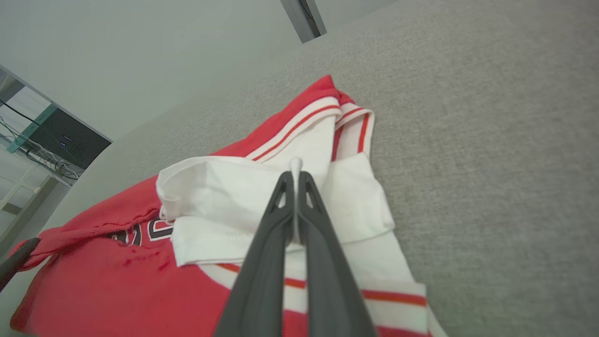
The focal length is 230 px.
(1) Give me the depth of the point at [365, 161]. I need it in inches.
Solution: 5.1 inches
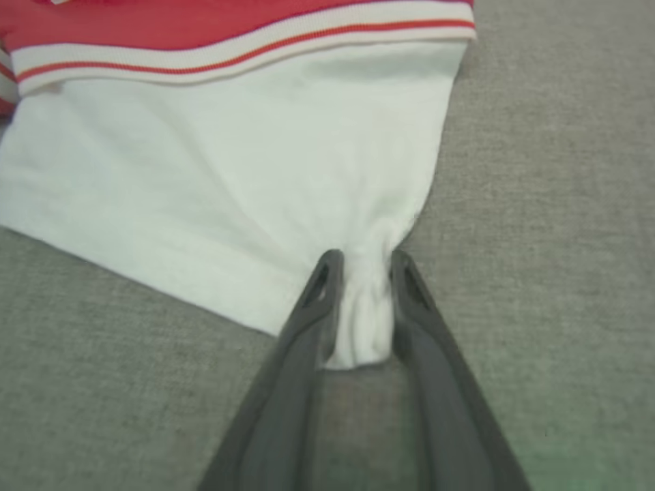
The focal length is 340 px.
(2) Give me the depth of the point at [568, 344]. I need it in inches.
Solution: 2.8 inches
